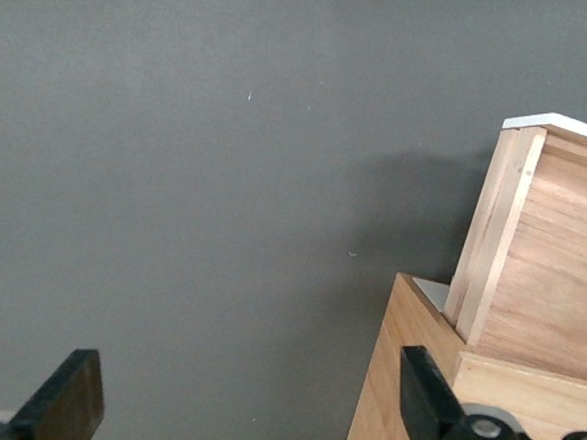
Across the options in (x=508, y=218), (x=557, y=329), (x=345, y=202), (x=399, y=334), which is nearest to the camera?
(x=508, y=218)

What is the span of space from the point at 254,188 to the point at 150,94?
150 millimetres

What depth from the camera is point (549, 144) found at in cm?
40.8

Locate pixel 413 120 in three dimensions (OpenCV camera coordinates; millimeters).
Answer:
(129, -107, 549)

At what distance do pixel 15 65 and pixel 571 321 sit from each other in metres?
0.60

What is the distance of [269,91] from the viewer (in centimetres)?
53.9

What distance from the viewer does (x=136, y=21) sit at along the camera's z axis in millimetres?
521

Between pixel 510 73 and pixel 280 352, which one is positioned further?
pixel 280 352

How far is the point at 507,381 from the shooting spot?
0.38 meters

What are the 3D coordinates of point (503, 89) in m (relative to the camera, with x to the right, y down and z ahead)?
(0.226, -0.141, 0.545)

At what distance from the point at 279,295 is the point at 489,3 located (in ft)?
1.27

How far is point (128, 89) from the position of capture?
53.4 cm

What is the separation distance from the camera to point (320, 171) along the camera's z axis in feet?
1.83

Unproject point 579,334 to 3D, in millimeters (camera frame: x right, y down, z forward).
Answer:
(257, 103, 469)

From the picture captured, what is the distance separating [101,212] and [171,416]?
25.5 centimetres

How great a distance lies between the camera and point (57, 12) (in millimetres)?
517

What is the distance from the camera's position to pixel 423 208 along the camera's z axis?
1.868ft

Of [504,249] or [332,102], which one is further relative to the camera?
[332,102]

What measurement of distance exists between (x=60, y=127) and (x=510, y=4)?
0.50m

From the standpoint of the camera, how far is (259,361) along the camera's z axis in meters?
0.60

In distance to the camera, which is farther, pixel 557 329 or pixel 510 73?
pixel 510 73

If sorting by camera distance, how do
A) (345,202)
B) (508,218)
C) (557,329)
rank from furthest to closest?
(345,202) → (557,329) → (508,218)

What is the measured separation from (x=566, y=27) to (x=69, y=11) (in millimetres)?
525
